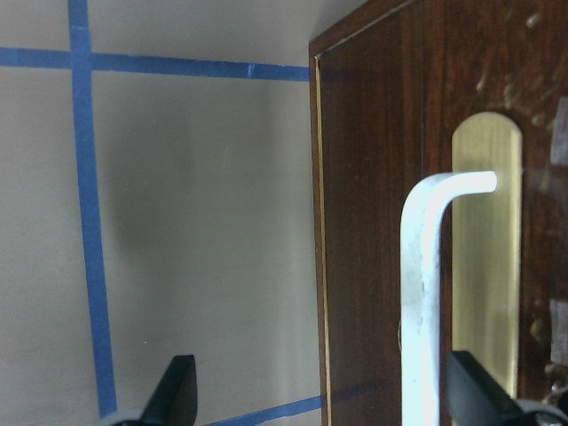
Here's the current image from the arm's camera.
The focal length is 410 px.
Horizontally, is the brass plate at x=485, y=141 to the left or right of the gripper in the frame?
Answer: right
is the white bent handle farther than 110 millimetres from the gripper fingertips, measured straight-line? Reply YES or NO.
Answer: NO.
